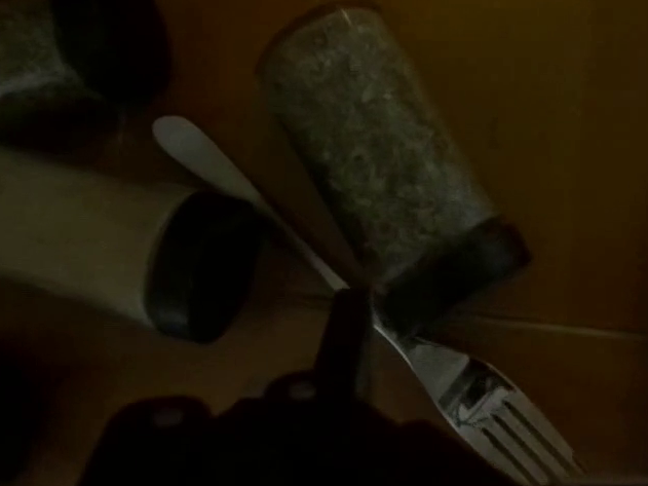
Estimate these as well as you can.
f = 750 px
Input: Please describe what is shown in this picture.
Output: The picture shows a dimly lit brown surface with a metal fork lying among several dark-capped containers, while the dark silhouette of a gripper appears at the bottom.
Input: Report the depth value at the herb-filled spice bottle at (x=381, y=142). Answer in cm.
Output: 20.2
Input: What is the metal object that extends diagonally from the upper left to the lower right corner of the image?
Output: It is a fork.
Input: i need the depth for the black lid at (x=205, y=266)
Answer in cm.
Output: 21.8
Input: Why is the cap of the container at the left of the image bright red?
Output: The cap of that container is not bright red; it is black.
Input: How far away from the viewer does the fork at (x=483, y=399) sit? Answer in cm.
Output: 22.1
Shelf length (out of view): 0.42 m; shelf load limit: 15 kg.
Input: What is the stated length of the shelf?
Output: The stated length of the shelf is 0.42 m.
